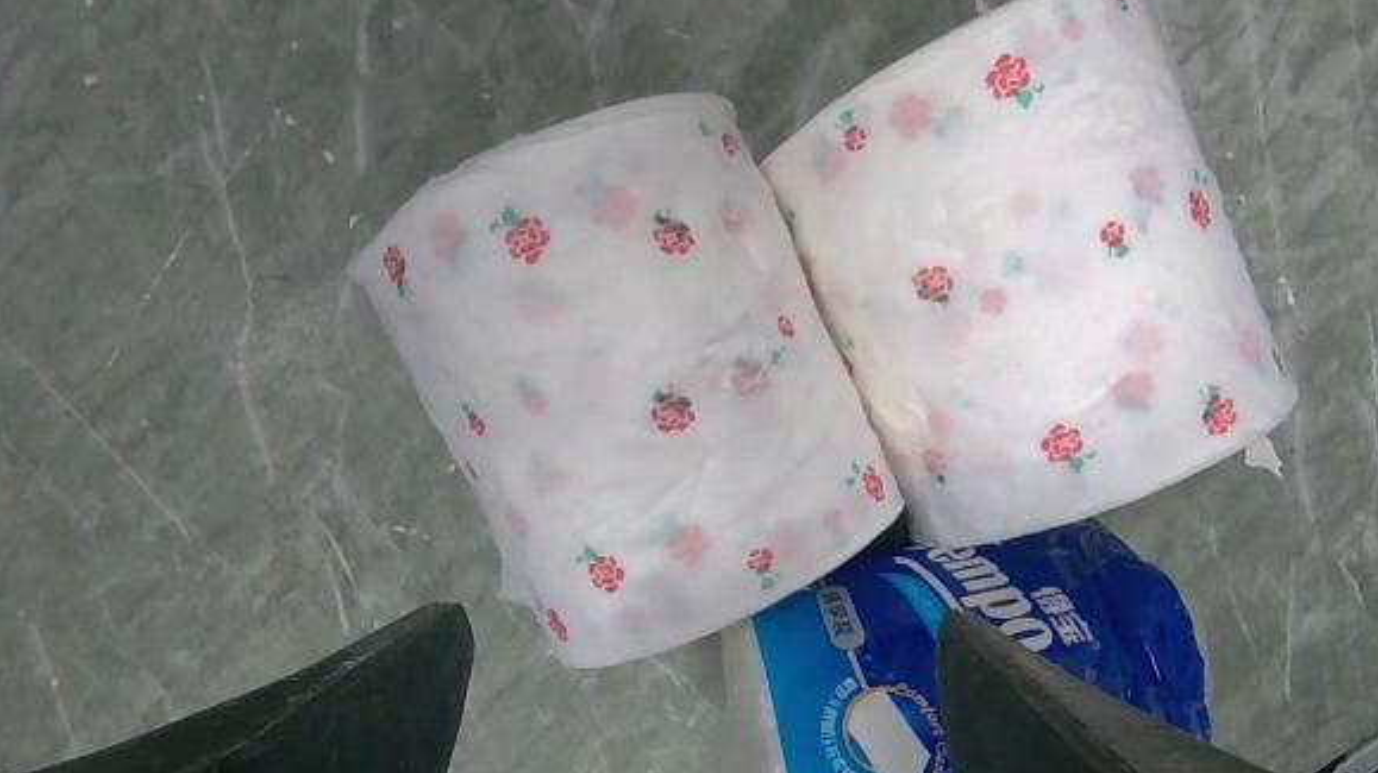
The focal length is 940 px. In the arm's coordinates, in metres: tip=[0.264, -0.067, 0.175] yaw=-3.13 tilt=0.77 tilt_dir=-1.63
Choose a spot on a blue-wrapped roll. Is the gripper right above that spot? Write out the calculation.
Blue-wrapped roll: pixel (896, 752)
Where the gripper would land: (729, 576)
Error right in the picture ≈ 0.039 m
Error up in the picture ≈ -0.042 m
Picture right, in the arm's axes = (cos(yaw), sin(yaw)) = (cos(-3.13), sin(-3.13)) = (-1.000, -0.012)
Picture up, in the arm's axes = (-sin(yaw), cos(yaw)) = (0.012, -1.000)
Move = error right × picture right + error up × picture up = 0.039 × (-1.000, -0.012) + (-0.042) × (0.012, -1.000) = (-0.040, 0.042) m
Target = tip + move = (0.264, -0.067) + (-0.040, 0.042) = (0.224, -0.025) m
Length of the move = √((-0.040)² + 0.042²) = 0.058 m
Lined up (within 0.02 m)? 0.058 ≥ 0.02, so no
